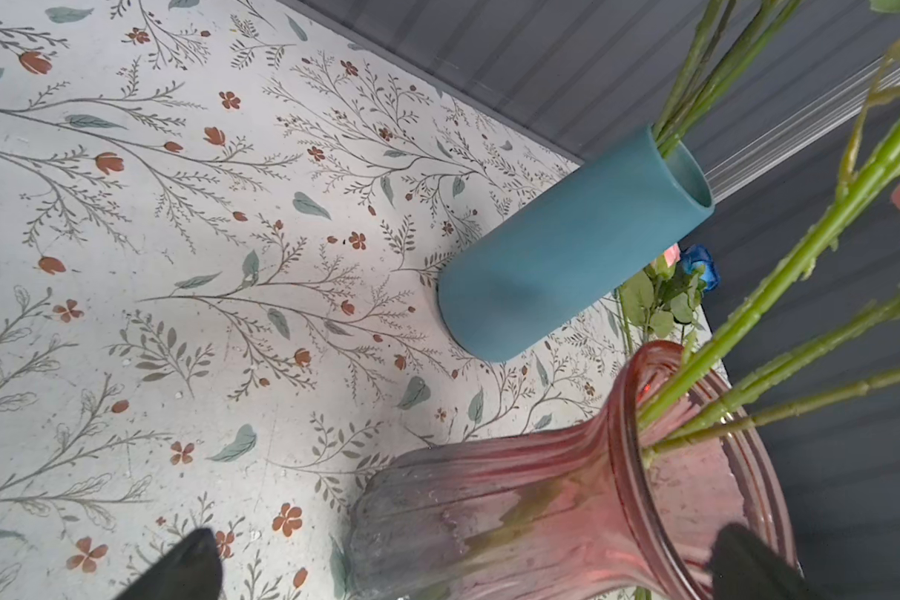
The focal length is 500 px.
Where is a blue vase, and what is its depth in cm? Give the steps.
Location: (571, 254)
Edge pixels: (450, 331), (695, 159)
Size in pixels = sqrt((695 - 450)^2 + (331 - 159)^2) = 299 px
Physical size: about 22.3 cm
Depth = focal length * physical size / size in pixels = 500 * 22.3 / 299 = 37.3 cm
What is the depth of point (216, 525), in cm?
26.5
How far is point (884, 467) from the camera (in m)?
0.618
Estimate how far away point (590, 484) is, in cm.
18.3
